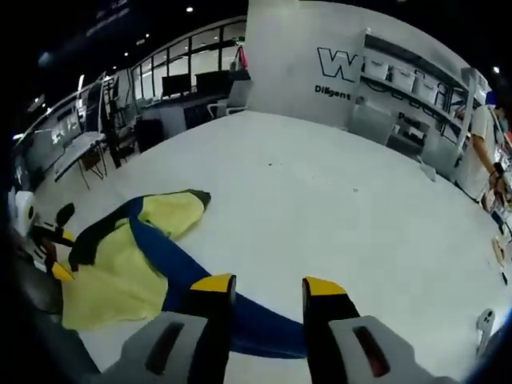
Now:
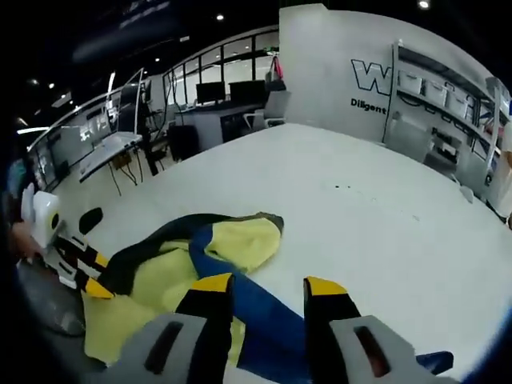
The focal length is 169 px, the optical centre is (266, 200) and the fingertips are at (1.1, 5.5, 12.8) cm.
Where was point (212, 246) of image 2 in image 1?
[145, 216]
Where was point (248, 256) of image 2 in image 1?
[173, 223]
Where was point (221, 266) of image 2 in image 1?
[149, 230]
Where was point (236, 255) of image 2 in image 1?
[164, 222]
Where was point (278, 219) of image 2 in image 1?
[204, 194]
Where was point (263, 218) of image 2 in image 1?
[188, 192]
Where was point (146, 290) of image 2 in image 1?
[104, 259]
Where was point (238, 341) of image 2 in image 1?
[161, 294]
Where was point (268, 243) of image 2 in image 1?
[190, 212]
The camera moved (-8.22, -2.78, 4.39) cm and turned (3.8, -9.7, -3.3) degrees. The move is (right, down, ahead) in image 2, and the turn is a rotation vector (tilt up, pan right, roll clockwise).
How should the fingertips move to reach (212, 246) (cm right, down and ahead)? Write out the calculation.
Same point in image 1: (145, 216)
Lens distortion: too large to triangulate
Depth ≈ 18.8 cm
Right of the camera ≈ -6.3 cm
Down from the camera ≈ 5.5 cm
From the fingertips = (right, down, depth) − fingertips = (-6.3, 5.5, 18.8) − (1.1, 5.5, 12.8) = (-7.4, 0.0, 6.0) cm
Would closing now pinch that exact spot? no
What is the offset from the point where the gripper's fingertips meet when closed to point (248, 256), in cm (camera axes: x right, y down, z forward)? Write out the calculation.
Same point in image 1: (173, 223)
Lens distortion: too large to triangulate
Depth ≈ 21.1 cm
Right of the camera ≈ -2.3 cm
Down from the camera ≈ 7.3 cm
From the fingertips = (right, down, depth) − fingertips = (-2.3, 7.3, 21.1) − (1.1, 5.5, 12.8) = (-3.4, 1.8, 8.3) cm
Would closing now pinch that exact spot? no
